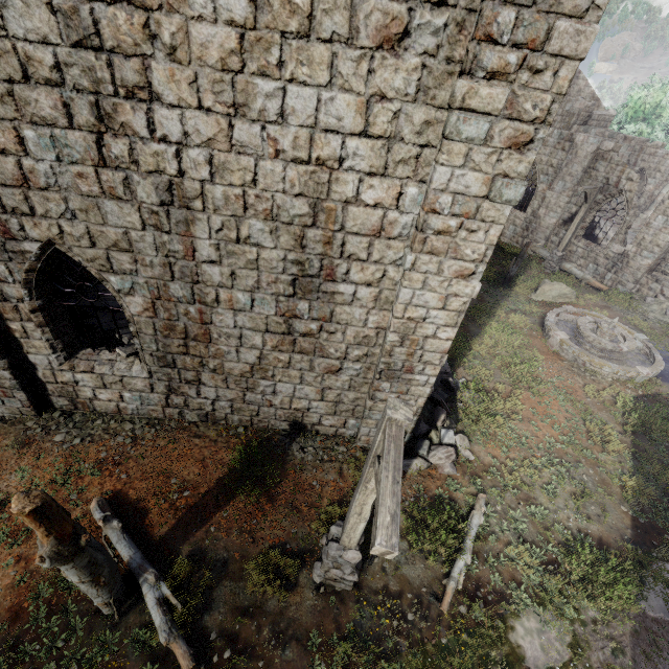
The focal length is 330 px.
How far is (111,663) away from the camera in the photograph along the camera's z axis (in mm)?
5297

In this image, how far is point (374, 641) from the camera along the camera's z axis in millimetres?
5672

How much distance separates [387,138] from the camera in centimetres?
477

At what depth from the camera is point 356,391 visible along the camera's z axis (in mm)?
7969

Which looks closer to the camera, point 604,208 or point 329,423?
point 329,423

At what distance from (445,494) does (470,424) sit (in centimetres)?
243

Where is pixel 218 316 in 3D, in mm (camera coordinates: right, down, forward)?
(-2355, -373, 6820)

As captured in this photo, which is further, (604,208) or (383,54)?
(604,208)

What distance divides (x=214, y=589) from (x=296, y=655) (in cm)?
180

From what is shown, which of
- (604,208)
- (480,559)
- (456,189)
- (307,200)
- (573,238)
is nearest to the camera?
(456,189)

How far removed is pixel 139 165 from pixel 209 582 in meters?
7.19

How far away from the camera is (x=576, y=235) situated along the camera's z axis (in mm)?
19797

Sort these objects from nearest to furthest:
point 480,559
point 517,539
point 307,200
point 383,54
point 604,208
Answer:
point 383,54, point 307,200, point 480,559, point 517,539, point 604,208

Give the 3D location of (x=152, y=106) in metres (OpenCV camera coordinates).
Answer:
(-2.53, -3.17, 4.64)

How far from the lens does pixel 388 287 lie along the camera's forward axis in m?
6.25

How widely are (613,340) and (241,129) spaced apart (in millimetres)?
14978

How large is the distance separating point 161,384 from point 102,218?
404cm

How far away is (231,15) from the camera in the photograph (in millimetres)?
4016

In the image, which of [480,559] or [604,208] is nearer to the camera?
[480,559]

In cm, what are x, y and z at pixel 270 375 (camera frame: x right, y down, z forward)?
(-150, 96, 780)

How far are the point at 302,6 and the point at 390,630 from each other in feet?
30.6

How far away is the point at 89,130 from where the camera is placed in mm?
4844

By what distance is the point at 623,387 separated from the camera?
11656mm
